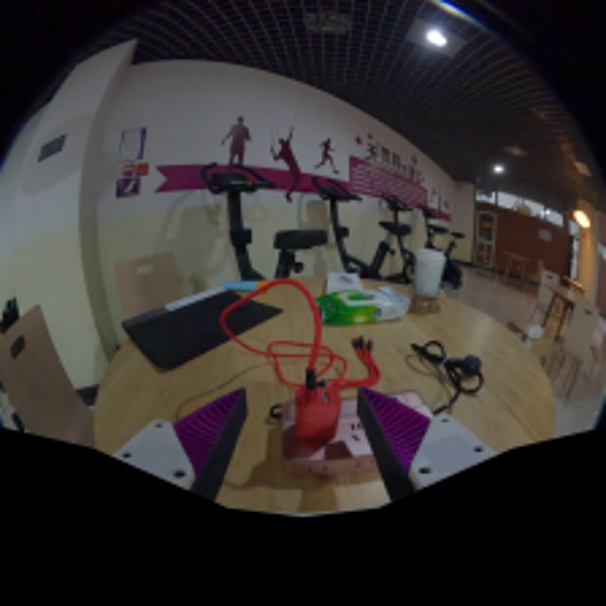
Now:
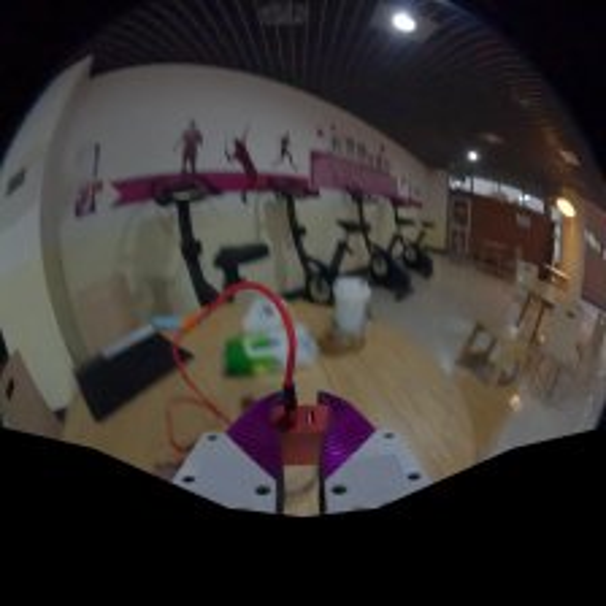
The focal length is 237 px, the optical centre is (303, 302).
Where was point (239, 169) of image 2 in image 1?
[284, 167]
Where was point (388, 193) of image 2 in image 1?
[419, 204]
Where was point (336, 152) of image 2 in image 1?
[373, 160]
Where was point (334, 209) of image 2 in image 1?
[370, 214]
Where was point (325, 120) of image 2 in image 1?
[363, 129]
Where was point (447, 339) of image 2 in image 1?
hidden
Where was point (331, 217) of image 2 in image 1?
[369, 221]
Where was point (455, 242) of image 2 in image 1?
[482, 255]
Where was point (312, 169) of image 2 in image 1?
[351, 174]
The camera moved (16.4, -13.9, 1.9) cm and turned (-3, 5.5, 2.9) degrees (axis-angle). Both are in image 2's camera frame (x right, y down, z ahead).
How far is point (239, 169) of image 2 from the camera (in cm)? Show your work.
Same point in image 1: (284, 167)
Lens distortion: too large to triangulate
Depth ≈ 192.7 cm
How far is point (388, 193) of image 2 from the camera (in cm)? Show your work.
Same point in image 1: (419, 204)
Lens distortion: too large to triangulate
Depth ≈ 403.5 cm
